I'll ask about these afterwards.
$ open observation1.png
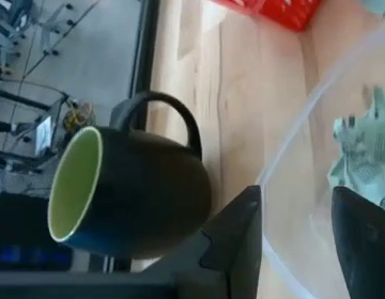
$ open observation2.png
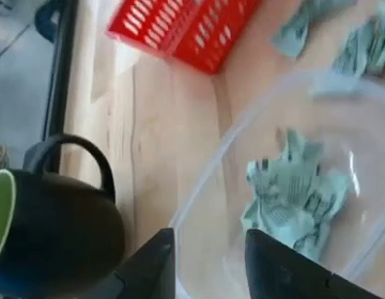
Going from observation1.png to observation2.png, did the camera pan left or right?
Right
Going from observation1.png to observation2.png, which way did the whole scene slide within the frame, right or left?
Left
